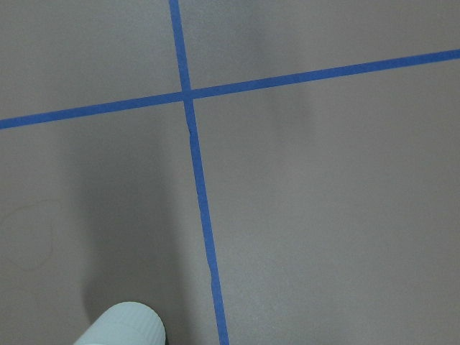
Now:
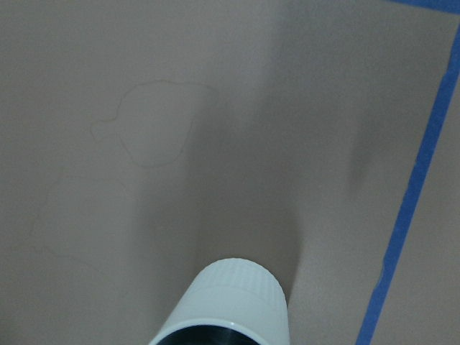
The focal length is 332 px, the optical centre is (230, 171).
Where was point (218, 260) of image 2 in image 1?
[106, 311]
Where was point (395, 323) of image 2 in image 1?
[234, 299]
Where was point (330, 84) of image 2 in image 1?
[126, 169]
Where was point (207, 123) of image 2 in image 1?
[61, 224]
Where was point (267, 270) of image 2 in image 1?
[140, 302]
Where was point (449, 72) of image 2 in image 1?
[191, 136]
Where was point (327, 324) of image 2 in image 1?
[193, 320]
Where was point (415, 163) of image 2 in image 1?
[197, 195]
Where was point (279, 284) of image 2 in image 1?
[152, 308]
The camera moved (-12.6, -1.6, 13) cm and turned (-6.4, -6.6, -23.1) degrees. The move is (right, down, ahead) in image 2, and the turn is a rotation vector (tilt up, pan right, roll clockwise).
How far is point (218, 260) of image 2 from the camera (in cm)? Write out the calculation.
Match in image 1: (106, 311)
Lens distortion: small
With the camera's turn undone = (106, 311) rotated by (6.4, 6.6, 23.1) degrees = (116, 218)
Shift in x = 116 - 218 = -102 px
Pixels from centre = 116 - 230 = -114 px
Depth = (focal length × move right - pixels from centre × move ahead) / shift = (332 × (-12.6) - (-114) × 13) / (-102) = (-4183.2 - (-1482)) / (-102) = -2701.2 / (-102) = 26.5 cm
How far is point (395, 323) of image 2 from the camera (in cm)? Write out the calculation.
Match in image 1: (234, 299)
Lens distortion: small
With the camera's turn undone = (234, 299) rotated by (6.4, 6.6, 23.1) degrees = (229, 258)
Shift in x = 229 - 395 = -166 px
Pixels from centre = 229 - 230 = -1 px
Depth = (focal length × move right - pixels from centre × move ahead) / shift = (332 × (-12.6) - (-1) × 13) / (-166) = (-4183.2 - (-13)) / (-166) = -4170.2 / (-166) = 25.1 cm
